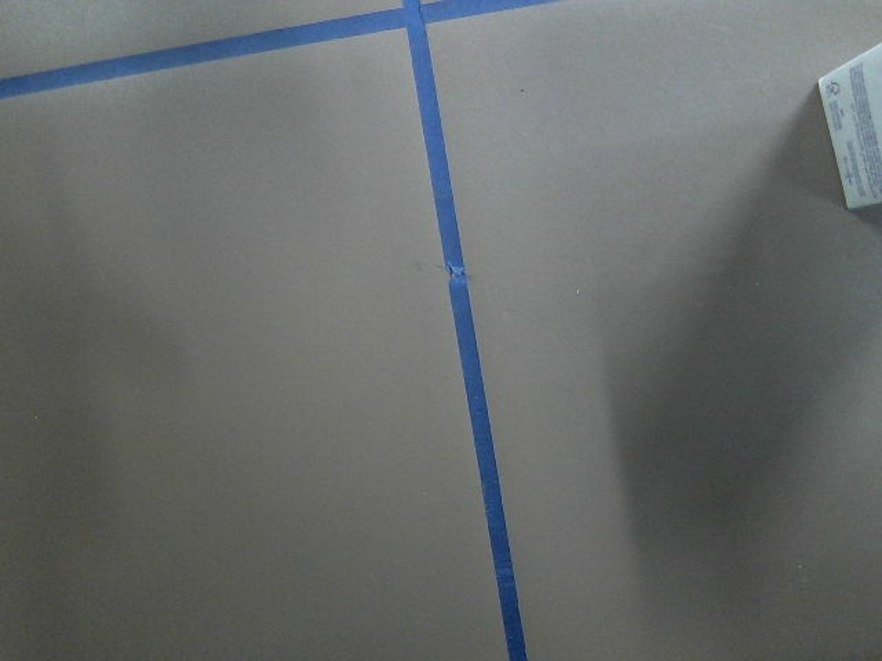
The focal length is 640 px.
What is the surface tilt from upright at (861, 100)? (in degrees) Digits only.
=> 1
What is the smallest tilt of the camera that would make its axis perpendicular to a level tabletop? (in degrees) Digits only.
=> 3
